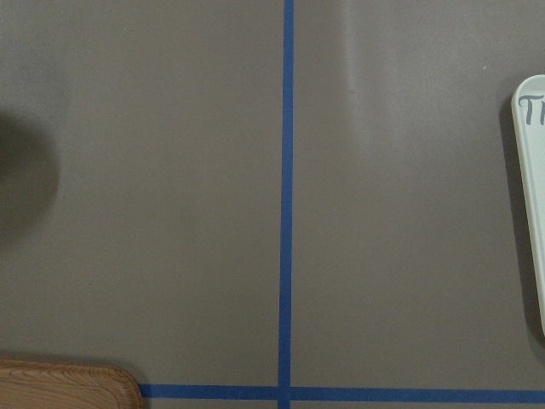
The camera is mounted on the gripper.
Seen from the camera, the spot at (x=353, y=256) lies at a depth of 0.345 meters.
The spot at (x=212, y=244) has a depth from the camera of 0.345 meters.
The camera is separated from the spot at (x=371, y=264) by 0.344 meters.
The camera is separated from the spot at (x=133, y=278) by 0.336 meters.
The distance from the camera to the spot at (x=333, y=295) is 0.337 meters.
